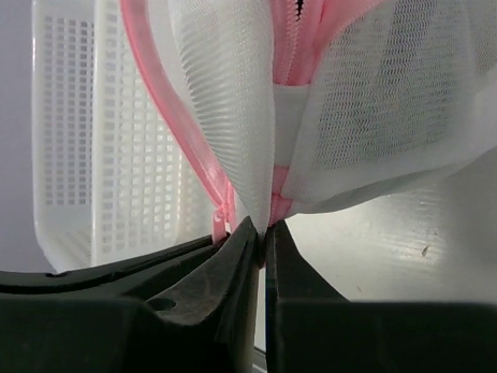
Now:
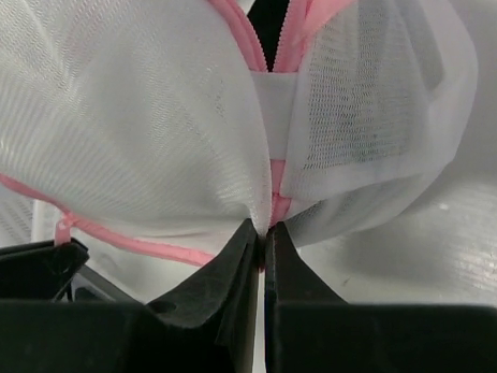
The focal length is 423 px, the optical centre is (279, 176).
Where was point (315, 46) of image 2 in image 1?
moved
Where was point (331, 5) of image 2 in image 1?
moved
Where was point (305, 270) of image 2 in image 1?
on the gripper
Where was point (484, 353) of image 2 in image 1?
on the gripper
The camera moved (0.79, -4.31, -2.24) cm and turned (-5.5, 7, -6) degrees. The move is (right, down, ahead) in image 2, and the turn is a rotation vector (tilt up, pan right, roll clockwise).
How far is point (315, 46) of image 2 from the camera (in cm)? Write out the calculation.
In image 1: it moved, so can't triangulate
Estimated depth: about 12.0 cm
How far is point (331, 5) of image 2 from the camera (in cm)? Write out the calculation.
In image 1: it moved, so can't triangulate
Estimated depth: about 11.5 cm
